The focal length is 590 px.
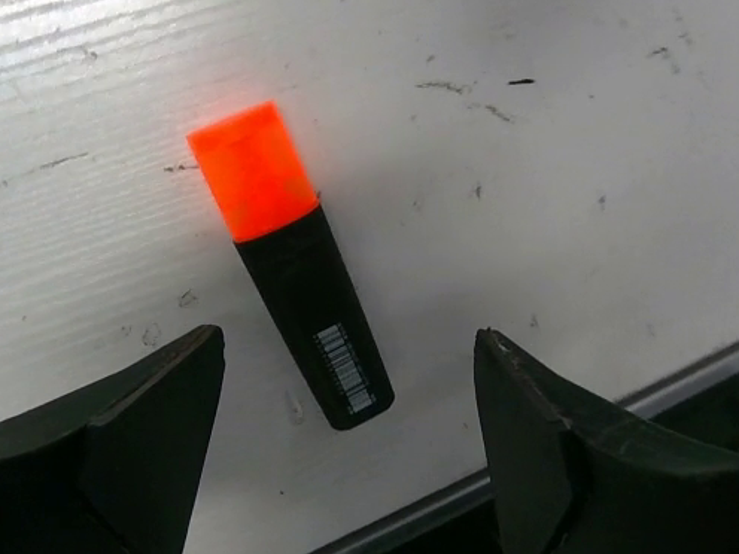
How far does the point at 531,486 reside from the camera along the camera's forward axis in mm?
96

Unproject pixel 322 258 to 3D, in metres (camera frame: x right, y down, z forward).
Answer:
(-0.014, -0.005, 0.172)

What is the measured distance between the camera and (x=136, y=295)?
173 mm

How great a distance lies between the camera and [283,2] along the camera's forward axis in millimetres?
164

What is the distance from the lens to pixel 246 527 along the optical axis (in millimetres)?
204

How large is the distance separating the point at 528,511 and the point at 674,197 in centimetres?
17.0

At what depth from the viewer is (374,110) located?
0.591ft

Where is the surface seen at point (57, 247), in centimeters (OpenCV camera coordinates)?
(-8.8, -0.8, 16.3)

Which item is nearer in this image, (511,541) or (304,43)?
(511,541)

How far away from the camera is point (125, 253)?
6.64 inches

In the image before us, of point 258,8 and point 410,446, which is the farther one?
point 410,446

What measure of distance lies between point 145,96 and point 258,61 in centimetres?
3.3

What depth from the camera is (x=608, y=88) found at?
0.665ft

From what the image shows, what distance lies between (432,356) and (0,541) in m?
0.16

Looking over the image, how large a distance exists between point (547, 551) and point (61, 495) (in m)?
0.07

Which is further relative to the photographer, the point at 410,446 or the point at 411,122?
the point at 410,446

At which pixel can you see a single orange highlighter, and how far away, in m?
(292, 261), 0.169 m

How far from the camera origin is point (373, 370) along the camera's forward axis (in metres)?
0.19
